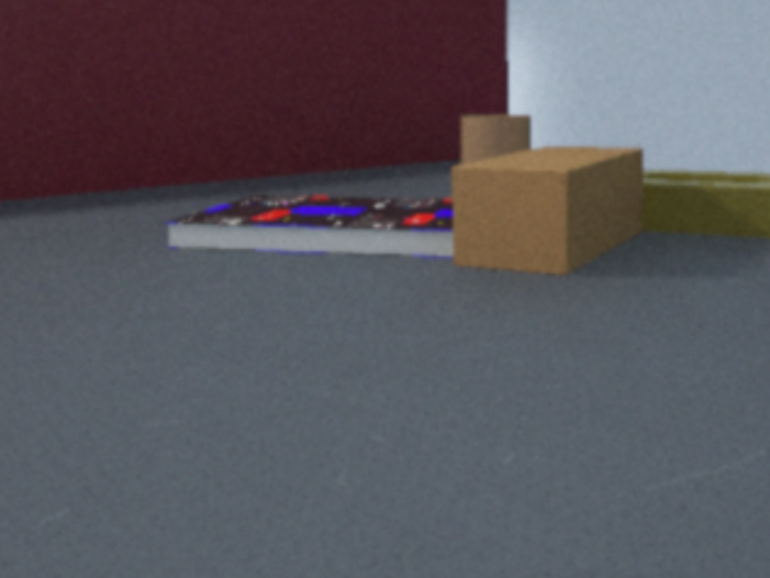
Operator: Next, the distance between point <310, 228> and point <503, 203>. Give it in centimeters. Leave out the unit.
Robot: 16
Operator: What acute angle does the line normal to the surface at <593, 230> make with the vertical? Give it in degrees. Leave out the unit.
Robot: 90
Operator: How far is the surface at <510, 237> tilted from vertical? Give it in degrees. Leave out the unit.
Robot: 0
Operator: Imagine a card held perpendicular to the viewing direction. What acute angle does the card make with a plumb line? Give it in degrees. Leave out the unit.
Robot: 13
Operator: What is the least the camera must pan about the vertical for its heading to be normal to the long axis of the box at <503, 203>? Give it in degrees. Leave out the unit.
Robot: 60
